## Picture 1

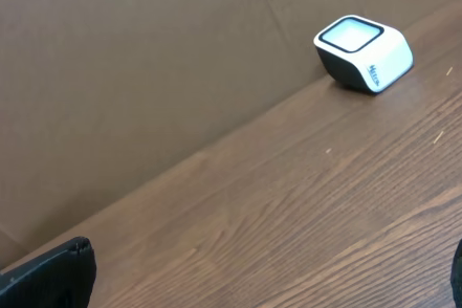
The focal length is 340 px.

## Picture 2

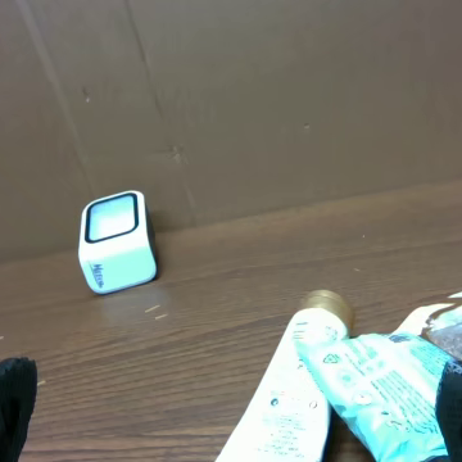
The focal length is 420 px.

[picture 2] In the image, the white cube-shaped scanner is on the left.
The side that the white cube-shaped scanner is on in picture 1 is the right.
